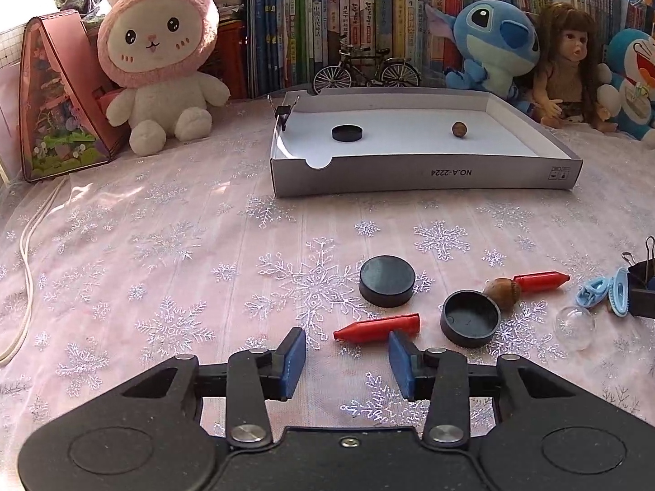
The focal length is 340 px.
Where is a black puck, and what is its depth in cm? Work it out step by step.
Pixel: (388, 278)
Endpoints: (359, 279), (414, 283)
Size in the image = √((414 - 359)² + (283 - 279)²) = 55 px
Actual size ≈ 3.2 cm
Distance = focal length × actual size / size in the image = 340 × 3.2 / 55 = 19.8 cm
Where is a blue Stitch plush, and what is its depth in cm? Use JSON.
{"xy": [496, 39], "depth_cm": 38.2}
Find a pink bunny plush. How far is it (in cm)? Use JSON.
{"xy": [157, 35], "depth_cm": 28.7}
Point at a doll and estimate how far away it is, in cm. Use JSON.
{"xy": [566, 84], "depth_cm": 43.7}
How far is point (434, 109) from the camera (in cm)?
44.2
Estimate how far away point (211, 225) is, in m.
0.249
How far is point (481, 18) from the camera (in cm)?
37.7
